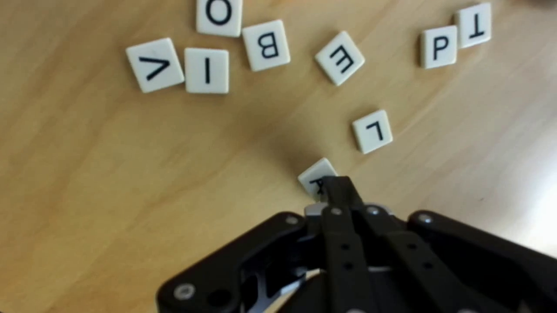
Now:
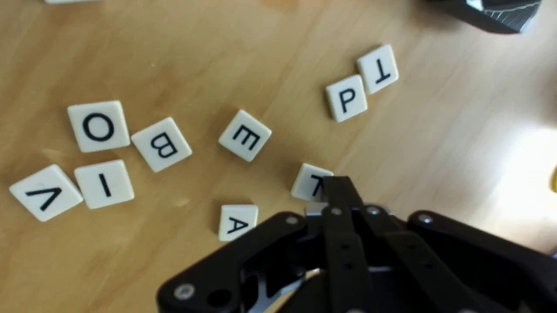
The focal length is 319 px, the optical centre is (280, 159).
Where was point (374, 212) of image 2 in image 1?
on the gripper
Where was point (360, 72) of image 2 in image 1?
[457, 23]
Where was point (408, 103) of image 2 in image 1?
[492, 69]
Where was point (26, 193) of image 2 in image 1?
[139, 58]
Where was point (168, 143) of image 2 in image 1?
[272, 44]
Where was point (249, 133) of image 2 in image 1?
[345, 55]
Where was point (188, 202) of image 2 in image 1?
[271, 114]
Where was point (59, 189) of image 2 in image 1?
[167, 63]
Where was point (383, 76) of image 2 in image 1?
[477, 33]
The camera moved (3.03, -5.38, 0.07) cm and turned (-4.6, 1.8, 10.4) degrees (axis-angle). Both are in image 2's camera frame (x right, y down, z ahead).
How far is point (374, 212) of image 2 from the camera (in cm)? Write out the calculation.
Same point in image 1: it moves with the camera, so can't triangulate
Estimated depth ~ 12.7 cm
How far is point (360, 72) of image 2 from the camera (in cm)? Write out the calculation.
Same point in image 1: (457, 23)
Lens distortion: small
Without the rotation = (457, 23) rotated by (4.6, -1.8, -10.4) degrees = (421, -36)
Disparity in y = -36 - 72 = -108 px
Pixels from centre = -36 - 159 = -195 px
Depth = (focal length * move down - pixels from centre * move ahead) / disparity = (319 * (-5.38) - (-195) * 0.07) / (-108) = (-1716.22 - (-13.65)) / (-108) = -1702.57 / (-108) = 15.8 cm
